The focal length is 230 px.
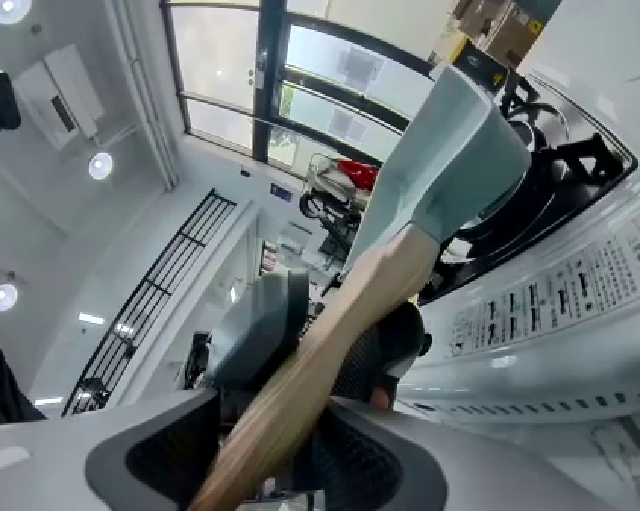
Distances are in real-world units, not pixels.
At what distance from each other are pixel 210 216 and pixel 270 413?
5085 millimetres

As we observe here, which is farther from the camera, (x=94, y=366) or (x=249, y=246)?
(x=249, y=246)

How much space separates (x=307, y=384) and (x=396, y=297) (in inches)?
1.89

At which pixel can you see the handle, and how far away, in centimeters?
(310, 369), 7.1 centimeters

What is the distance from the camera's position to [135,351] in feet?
10.13

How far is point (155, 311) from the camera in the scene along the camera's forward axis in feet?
11.38

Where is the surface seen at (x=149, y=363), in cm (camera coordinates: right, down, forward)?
(-280.1, 179.0, 287.2)

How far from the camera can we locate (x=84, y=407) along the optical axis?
2334 millimetres

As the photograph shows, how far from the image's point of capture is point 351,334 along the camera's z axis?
0.262 feet

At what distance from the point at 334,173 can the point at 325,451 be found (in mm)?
3368

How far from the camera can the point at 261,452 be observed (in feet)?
0.17

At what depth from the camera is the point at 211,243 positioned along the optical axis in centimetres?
412.1

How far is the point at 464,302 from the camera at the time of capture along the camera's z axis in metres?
0.17

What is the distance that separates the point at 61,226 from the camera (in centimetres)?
253.2

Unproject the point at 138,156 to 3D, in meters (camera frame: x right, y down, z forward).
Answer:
(-3.682, -2.245, 3.756)

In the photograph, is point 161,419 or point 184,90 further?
point 184,90

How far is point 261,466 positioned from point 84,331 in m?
5.45

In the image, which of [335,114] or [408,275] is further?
[335,114]
